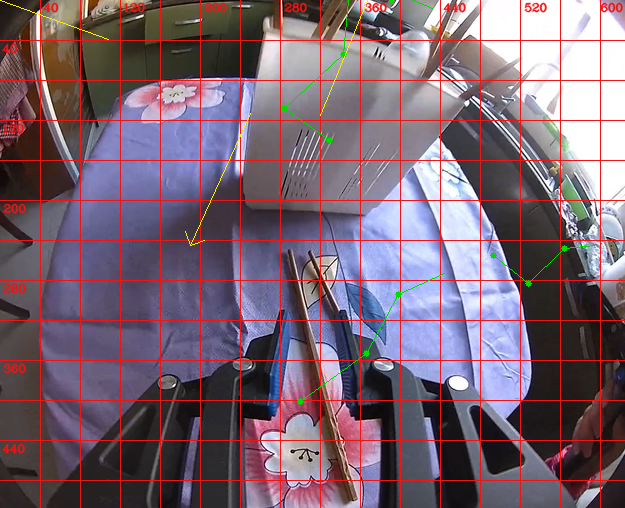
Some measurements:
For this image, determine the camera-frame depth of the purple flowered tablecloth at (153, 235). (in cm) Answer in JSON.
{"answer_cm": 17.8}
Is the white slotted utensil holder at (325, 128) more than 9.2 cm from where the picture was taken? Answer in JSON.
{"answer": true}
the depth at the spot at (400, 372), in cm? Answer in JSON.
{"answer_cm": 6.9}
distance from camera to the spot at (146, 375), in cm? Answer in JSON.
{"answer_cm": 13.1}
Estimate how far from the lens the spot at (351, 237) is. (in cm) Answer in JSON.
{"answer_cm": 23.7}
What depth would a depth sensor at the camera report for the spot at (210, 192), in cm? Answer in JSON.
{"answer_cm": 21.4}
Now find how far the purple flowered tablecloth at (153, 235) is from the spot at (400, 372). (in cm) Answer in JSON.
{"answer_cm": 20.4}
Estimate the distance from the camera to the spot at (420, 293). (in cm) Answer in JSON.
{"answer_cm": 23.3}
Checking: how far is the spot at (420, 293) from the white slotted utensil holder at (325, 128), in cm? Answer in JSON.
{"answer_cm": 18.2}
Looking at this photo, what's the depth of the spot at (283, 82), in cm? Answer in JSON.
{"answer_cm": 10.9}
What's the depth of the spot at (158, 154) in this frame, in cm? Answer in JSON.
{"answer_cm": 21.6}
